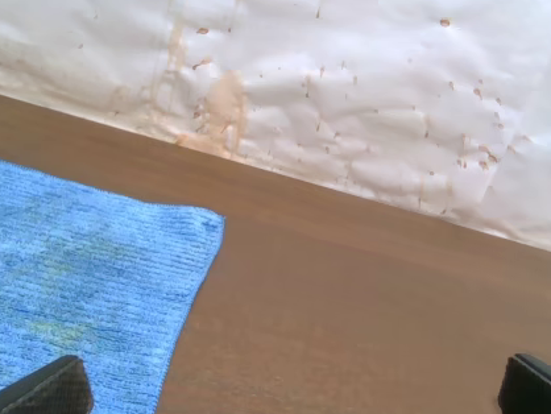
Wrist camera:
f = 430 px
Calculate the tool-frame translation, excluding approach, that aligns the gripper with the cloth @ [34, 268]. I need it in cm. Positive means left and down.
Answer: (20.8, 10.5)
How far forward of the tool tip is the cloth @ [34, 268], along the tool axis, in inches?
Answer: 7.8
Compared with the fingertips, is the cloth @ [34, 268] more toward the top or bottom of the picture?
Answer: top
